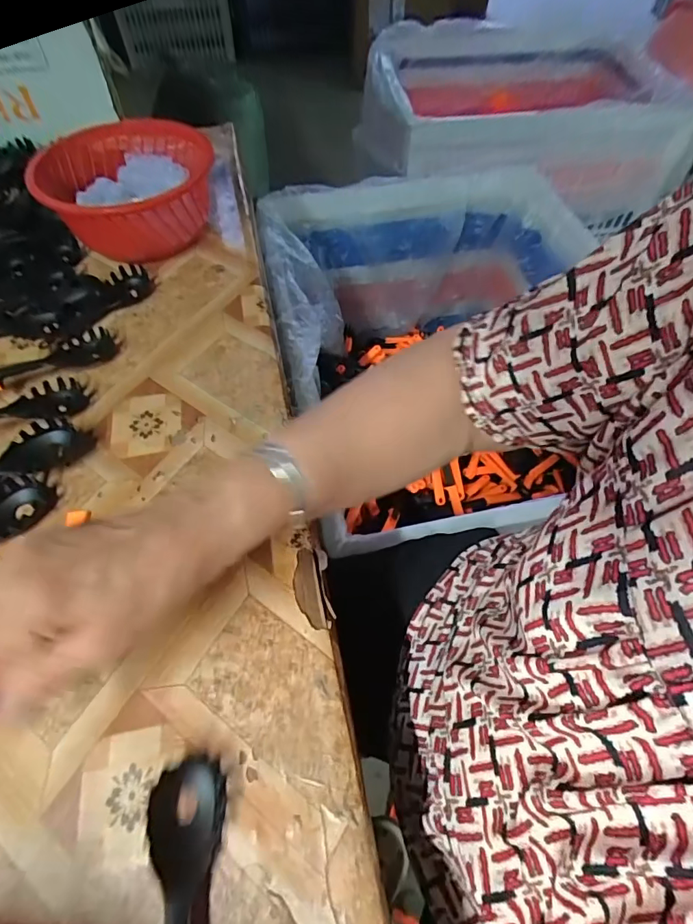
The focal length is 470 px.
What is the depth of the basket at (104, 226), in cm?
51.2
